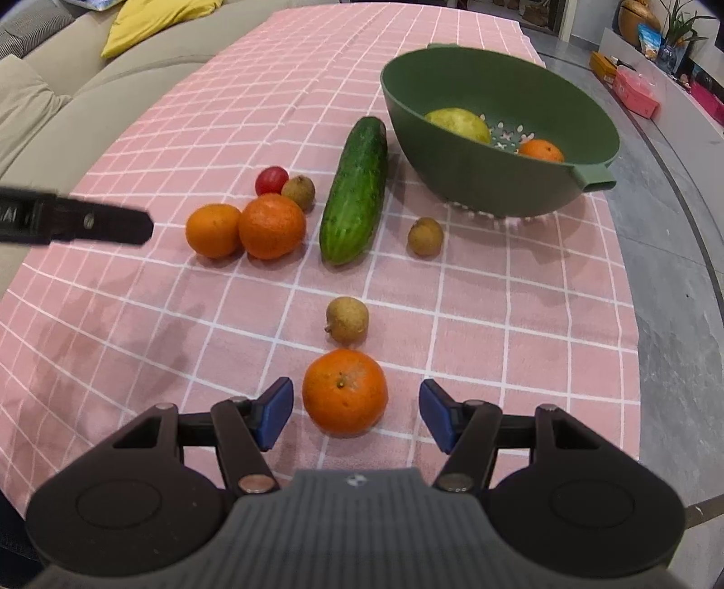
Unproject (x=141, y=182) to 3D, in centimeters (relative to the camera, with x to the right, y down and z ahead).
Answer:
(-24.1, -13.6, 30.4)

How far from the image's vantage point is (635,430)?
16.0cm

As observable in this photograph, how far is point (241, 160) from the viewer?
0.975 feet

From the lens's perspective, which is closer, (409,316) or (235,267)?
(409,316)

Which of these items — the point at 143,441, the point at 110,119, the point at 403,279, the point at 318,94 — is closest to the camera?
the point at 143,441

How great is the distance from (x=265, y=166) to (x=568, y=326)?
0.286 meters

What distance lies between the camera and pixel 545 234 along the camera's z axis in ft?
0.780

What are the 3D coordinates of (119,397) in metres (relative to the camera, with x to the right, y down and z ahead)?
(-0.171, 0.066, 0.192)

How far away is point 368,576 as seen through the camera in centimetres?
3.4

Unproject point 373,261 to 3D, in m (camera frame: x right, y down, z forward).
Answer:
(0.011, -0.030, 0.232)

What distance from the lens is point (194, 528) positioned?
0.040 metres

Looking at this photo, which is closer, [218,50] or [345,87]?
[345,87]

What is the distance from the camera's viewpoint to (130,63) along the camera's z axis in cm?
60.8

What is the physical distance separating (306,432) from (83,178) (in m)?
0.464

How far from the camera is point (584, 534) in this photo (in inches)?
1.41

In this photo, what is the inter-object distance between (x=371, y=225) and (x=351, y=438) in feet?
0.441

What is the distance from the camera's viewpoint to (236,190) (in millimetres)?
276

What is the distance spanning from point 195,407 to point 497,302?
20.7 centimetres

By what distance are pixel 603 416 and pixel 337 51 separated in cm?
57.9

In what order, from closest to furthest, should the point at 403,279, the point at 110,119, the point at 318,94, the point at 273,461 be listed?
the point at 273,461 → the point at 403,279 → the point at 318,94 → the point at 110,119

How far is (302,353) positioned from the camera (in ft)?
0.667

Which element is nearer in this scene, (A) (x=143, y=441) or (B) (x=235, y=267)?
(A) (x=143, y=441)

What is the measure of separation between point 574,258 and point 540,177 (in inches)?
3.58
